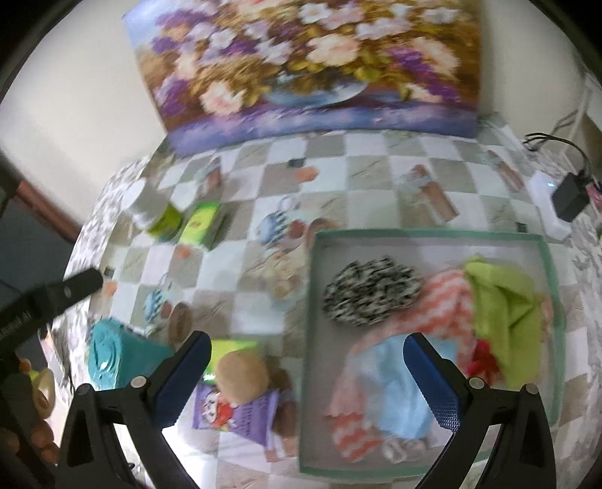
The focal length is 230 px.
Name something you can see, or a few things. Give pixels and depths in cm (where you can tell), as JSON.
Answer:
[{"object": "light blue cloth", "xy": [399, 388], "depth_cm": 14.1}, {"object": "green cloth", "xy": [504, 297]}, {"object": "puff", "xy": [243, 372], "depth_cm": 17.8}, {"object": "pink striped cloth", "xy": [433, 301], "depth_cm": 17.9}, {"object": "green-edged tray", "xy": [425, 235], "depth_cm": 21.3}, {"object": "zebra scrunchie", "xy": [373, 293], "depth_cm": 18.4}]

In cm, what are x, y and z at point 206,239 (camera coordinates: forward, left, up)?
(27.8, 12.7, 3.4)

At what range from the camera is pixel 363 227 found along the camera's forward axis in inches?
9.98

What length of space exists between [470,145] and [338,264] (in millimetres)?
324

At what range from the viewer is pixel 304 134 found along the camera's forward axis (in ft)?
1.152

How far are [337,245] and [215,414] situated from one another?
0.715 feet

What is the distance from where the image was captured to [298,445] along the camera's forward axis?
0.152m

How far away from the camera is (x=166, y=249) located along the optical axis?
0.308 metres

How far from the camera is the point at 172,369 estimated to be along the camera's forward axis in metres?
0.070

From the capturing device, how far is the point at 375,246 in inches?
9.35

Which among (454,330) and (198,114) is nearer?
(454,330)

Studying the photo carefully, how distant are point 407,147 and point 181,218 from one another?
35.4 centimetres

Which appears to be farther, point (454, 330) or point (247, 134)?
point (247, 134)

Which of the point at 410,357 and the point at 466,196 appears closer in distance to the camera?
the point at 410,357

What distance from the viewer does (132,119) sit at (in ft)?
1.258

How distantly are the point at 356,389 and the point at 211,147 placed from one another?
46.3 cm

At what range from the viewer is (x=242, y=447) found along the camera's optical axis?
7.07 inches

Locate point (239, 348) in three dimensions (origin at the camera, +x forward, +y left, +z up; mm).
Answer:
(202, 62, -79)
